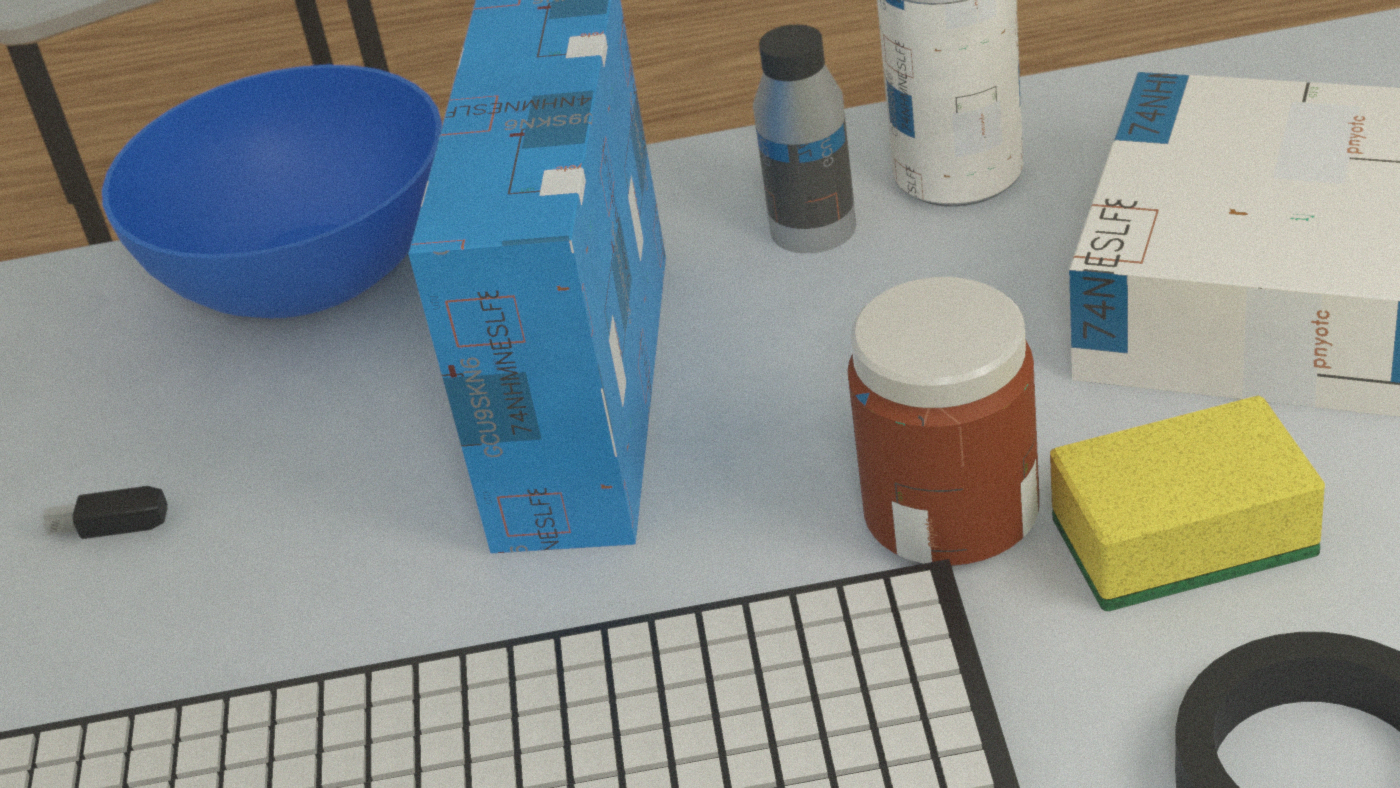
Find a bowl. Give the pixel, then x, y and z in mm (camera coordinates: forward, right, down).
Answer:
[277, 188], at (1121, -225, -109)

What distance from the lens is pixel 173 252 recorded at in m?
0.988

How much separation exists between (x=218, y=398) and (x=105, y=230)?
5.230 feet

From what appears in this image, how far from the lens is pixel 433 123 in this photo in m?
1.062

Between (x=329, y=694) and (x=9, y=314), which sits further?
(x=9, y=314)

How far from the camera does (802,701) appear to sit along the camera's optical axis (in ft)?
2.609

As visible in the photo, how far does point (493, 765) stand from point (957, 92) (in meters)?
0.410

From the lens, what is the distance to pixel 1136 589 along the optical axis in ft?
2.702

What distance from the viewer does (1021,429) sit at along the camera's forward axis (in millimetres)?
824

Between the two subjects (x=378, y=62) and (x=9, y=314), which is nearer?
(x=9, y=314)

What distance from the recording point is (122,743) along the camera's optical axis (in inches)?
32.38

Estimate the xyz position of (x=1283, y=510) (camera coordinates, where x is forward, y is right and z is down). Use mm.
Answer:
(815, 226, 45)

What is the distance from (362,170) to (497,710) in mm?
402

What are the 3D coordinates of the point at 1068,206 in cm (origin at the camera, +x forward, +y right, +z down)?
(104.1, 18.2, -9.3)

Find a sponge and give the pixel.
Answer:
[1186,502]

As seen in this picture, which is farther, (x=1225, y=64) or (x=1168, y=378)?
(x=1225, y=64)

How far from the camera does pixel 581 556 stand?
0.894 m

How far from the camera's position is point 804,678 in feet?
2.627

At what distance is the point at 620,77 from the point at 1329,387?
33.7 cm
